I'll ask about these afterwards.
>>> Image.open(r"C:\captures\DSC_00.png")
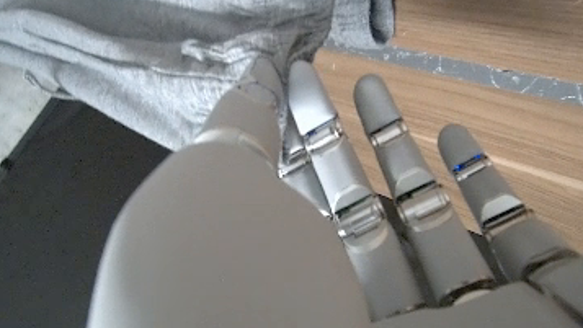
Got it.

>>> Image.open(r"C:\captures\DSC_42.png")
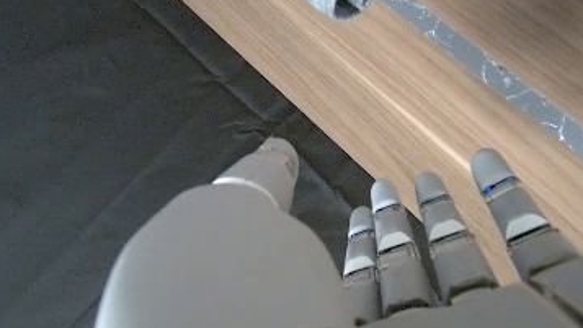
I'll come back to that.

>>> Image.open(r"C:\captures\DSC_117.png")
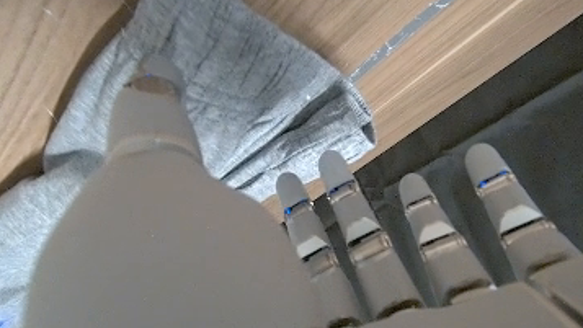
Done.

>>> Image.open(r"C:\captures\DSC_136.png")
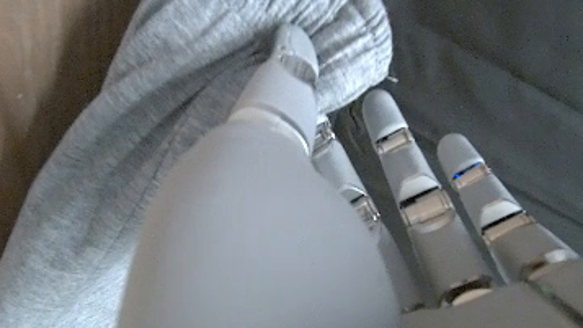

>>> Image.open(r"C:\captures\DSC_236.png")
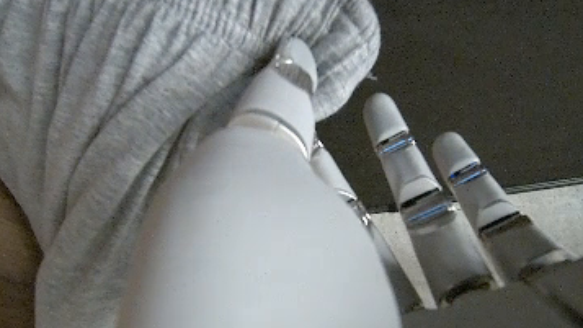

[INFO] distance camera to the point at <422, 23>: 515 mm.
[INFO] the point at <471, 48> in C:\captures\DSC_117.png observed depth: 369 mm.
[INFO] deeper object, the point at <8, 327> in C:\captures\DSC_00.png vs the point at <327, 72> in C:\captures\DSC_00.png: The point at <8, 327> in C:\captures\DSC_00.png.
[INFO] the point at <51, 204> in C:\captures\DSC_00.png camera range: 768 mm.
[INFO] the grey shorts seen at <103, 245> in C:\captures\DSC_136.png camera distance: 151 mm.
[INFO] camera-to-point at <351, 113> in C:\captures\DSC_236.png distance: 643 mm.
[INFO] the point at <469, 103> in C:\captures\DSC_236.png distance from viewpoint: 629 mm.
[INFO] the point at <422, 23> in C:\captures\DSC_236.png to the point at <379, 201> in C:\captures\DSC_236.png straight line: 455 mm.
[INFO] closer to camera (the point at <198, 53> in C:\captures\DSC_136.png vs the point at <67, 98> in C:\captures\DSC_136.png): The point at <198, 53> in C:\captures\DSC_136.png.
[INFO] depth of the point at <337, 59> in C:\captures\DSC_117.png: 267 mm.
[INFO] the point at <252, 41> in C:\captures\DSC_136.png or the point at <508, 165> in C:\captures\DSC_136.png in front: The point at <252, 41> in C:\captures\DSC_136.png.
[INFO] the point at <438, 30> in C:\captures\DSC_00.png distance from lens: 280 mm.
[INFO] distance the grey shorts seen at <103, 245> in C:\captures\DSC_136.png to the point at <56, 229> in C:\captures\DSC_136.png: 18 mm.
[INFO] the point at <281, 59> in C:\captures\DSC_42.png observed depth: 469 mm.
